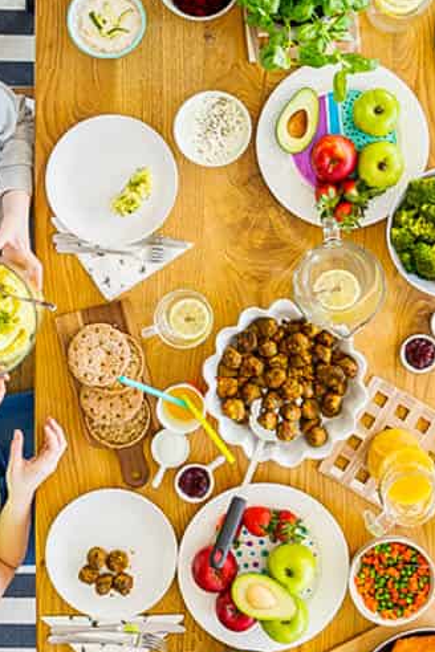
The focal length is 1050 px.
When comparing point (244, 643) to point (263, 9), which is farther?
point (244, 643)

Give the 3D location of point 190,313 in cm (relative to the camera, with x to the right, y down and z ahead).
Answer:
(-5, -3, 209)

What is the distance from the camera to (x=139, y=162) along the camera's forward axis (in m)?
2.08

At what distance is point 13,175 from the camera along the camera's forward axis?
7.23 ft

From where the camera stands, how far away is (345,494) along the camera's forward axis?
2.11 meters

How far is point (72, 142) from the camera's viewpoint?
2.09 metres

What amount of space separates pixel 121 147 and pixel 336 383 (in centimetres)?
63

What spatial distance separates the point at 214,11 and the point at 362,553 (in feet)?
3.59

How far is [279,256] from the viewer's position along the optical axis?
2089 millimetres

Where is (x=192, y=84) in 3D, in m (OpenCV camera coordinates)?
(-0.05, -0.49, 2.08)

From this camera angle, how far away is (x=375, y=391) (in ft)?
6.85

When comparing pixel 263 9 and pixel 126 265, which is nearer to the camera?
pixel 263 9

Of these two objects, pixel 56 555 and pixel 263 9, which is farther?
pixel 56 555

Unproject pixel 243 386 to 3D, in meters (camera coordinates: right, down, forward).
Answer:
(0.05, 0.11, 2.04)

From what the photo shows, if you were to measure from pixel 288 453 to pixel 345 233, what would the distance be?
0.44 metres

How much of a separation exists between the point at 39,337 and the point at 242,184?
505mm

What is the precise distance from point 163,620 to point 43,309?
25.7 inches

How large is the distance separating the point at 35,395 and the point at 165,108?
651 millimetres

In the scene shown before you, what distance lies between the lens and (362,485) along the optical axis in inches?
82.2

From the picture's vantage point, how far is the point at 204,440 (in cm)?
211

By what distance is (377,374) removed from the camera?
2.10 metres
